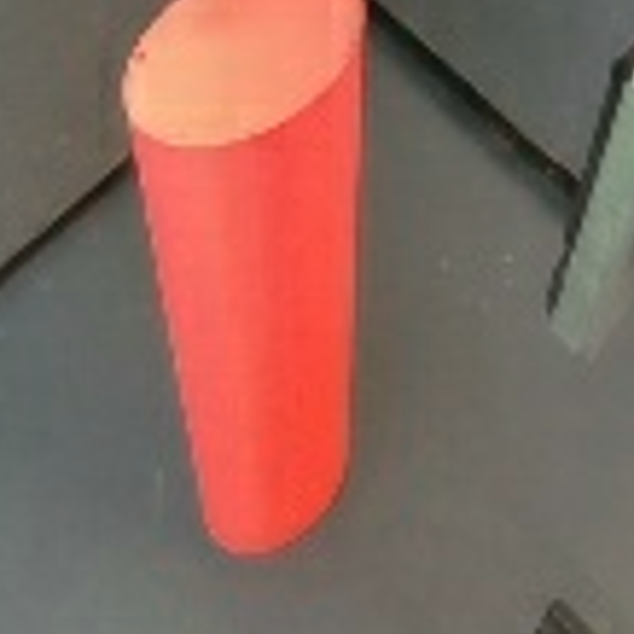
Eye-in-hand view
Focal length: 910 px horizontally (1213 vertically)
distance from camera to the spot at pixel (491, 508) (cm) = 31
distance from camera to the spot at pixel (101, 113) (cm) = 35
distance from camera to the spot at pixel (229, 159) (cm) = 18
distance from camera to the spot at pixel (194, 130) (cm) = 17
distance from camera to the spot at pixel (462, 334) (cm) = 34
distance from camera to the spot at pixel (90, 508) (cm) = 31
